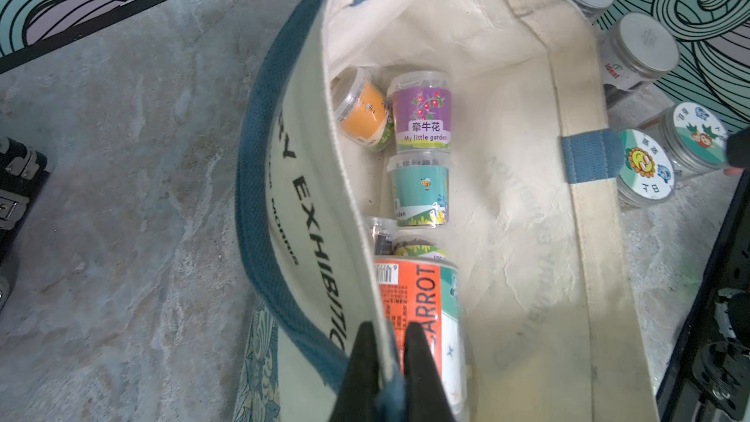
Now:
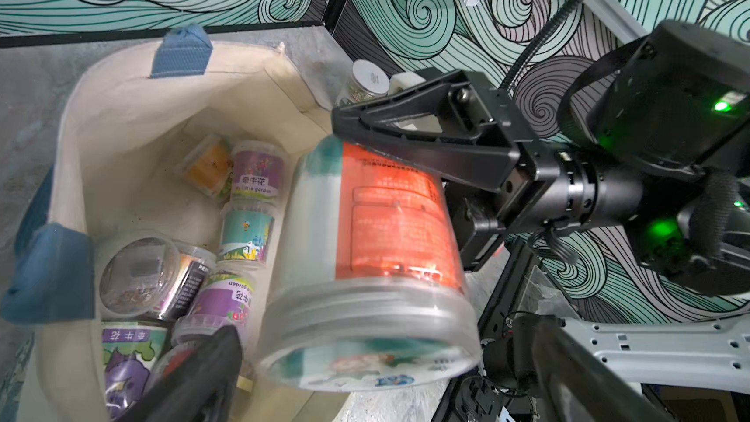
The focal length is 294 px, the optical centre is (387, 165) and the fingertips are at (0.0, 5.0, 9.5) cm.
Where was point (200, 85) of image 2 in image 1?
[393, 3]
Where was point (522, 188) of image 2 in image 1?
out of view
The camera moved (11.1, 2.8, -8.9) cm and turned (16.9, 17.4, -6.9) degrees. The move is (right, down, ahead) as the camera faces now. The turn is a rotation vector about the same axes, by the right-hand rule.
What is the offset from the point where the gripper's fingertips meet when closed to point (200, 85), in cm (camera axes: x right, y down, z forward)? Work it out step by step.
In image 1: (393, 3)
Lens distortion: small
Without the rotation = (393, 3) rotated by (-16.9, -17.4, 6.9) degrees = (319, 97)
Shift in x = 319 - 200 = 119 px
Pixels from centre = 319 - 387 = -68 px
Depth = (focal length * move right - pixels from centre * move ahead) / shift = (294 * 11.1 - (-68) * (-8.9)) / 119 = (3263.4 - 605.2) / 119 = 2658.2 / 119 = 22.3 cm
Right of the camera ≈ -14.2 cm
Down from the camera ≈ -5.7 cm
Offset = (right, down, depth) - fingertips = (-14.2, -5.7, 22.3) - (0.0, 5.0, 9.5) = (-14.2, -10.7, 12.8) cm
Would closing now pinch that exact spot? no
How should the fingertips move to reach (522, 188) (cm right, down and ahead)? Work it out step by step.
In image 1: out of view, so can't triangulate
Depth ≈ 14.5 cm
Right of the camera = (x - centre x) * depth / focal length = (522 - 387) * 14.5 / 294 = 6.7 cm
Down from the camera = (y - centre y) * depth / focal length = (188 - 165) * 14.5 / 294 = 1.1 cm
Offset = (right, down, depth) - fingertips = (6.7, 1.1, 14.5) - (0.0, 5.0, 9.5) = (6.7, -3.9, 5.0) cm
Would closing now pinch that exact spot? no
